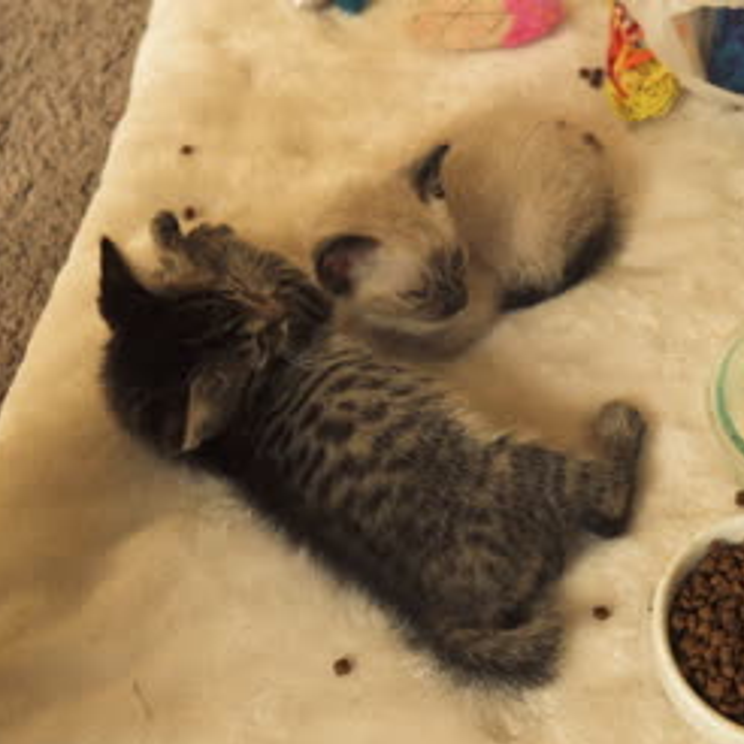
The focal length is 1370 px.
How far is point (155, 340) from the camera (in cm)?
59.1
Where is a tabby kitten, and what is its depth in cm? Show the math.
Location: (361, 449)
Opposite edges: (101, 255), (561, 624)
Span in pixels = √((561 − 101)² + (624 − 255)²) = 590 px
Actual span ≈ 24.9 cm
Depth = focal length × actual span / span in pixels = 1370 × 24.9 / 590 = 57.8 cm
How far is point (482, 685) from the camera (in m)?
0.567
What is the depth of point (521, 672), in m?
0.561
